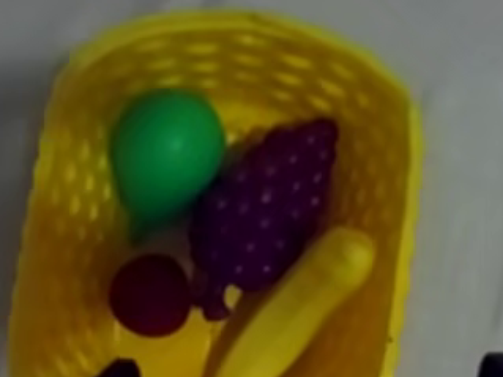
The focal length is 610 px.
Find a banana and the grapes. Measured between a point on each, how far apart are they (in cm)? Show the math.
Banana: at (287, 319), depth ≈ 32.9 cm
Grapes: at (264, 202), depth ≈ 33.9 cm
Offset across the image ≈ 6.5 cm
Depth offset = 33.9 - 32.9 = 1.0 cm
Distance = sqrt(offset across the image^2 + depth offset^2) = sqrt(6.5^2 + 1.0^2) = 6.6 cm
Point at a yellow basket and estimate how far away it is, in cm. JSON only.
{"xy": [396, 188], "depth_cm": 30.7}
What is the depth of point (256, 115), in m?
0.37
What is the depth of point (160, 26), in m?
0.30
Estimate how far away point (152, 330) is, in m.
0.32
